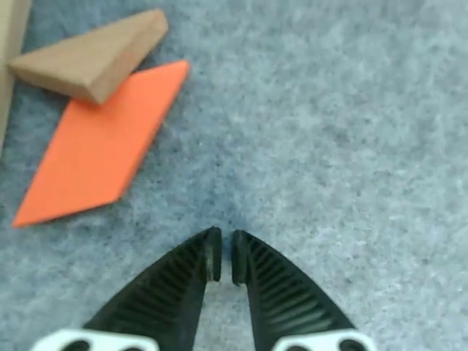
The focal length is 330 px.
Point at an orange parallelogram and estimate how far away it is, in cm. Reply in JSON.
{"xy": [99, 144], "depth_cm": 9.9}
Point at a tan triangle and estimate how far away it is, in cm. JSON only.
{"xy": [85, 66], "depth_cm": 8.8}
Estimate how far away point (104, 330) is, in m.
0.076
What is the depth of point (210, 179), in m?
0.112
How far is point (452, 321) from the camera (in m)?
0.127
